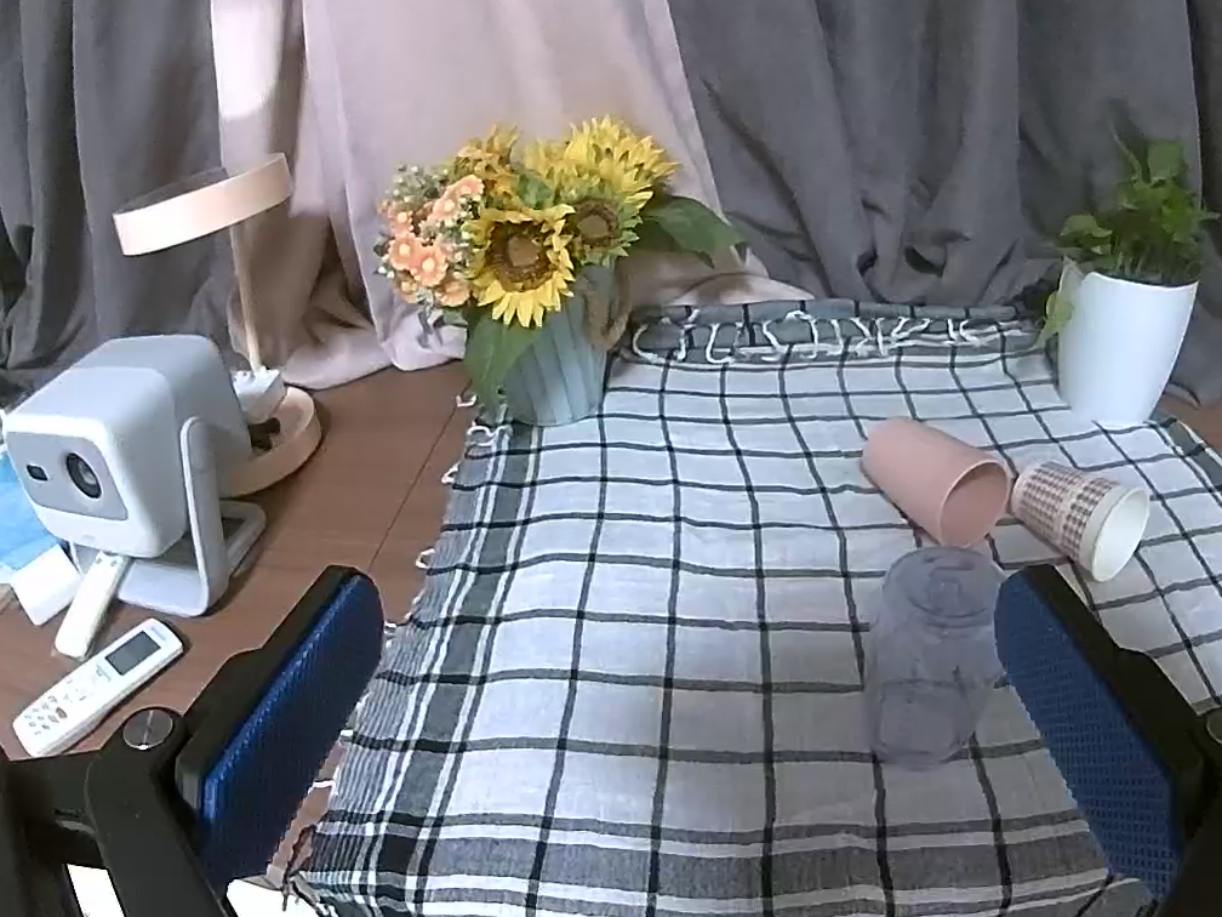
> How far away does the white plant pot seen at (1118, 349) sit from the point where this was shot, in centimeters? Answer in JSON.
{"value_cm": 61.6}
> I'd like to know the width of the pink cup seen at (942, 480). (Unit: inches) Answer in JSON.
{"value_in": 2.7}
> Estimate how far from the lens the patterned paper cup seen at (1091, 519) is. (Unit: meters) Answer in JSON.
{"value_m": 0.462}
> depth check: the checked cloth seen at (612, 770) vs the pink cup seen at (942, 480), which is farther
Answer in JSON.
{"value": "pink cup"}
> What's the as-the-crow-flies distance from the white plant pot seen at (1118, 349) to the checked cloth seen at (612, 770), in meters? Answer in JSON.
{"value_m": 0.561}
